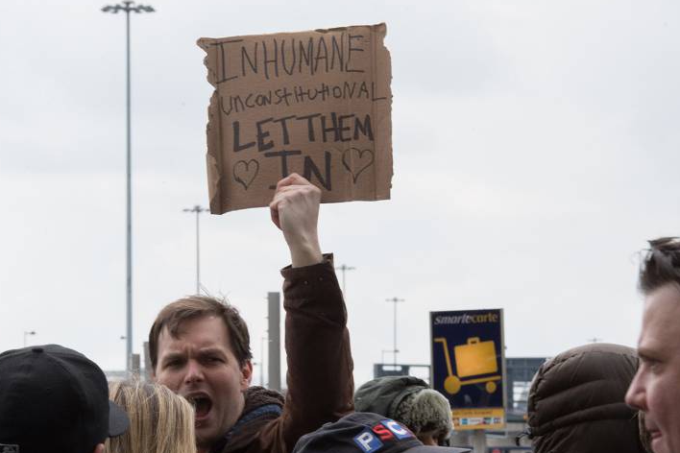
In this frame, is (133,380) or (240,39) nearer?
(133,380)

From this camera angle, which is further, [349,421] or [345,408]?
[345,408]

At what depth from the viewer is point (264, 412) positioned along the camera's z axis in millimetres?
4736

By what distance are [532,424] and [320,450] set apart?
1.10 m

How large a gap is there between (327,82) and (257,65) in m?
0.28

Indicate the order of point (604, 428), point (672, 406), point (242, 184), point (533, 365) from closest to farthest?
1. point (672, 406)
2. point (604, 428)
3. point (242, 184)
4. point (533, 365)

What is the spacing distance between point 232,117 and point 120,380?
1.21m

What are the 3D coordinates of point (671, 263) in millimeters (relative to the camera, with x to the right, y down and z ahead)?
(655, 73, 2719)

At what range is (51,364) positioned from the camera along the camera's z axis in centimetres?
318

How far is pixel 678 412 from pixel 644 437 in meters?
0.89

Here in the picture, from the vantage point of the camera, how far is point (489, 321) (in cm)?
1414

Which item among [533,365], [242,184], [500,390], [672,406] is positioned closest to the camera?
[672,406]

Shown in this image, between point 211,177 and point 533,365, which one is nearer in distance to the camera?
point 211,177

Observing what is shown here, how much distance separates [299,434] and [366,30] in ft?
5.00

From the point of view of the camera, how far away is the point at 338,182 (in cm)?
466

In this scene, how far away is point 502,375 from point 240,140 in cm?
959

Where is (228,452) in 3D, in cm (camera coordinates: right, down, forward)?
(-37, 75, 454)

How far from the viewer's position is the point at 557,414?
4076 mm

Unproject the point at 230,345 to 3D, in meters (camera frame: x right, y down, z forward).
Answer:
(-0.38, 0.42, 4.81)

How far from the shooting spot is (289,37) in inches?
192

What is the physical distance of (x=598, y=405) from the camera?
401cm

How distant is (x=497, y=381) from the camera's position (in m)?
13.9

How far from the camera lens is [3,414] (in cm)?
313
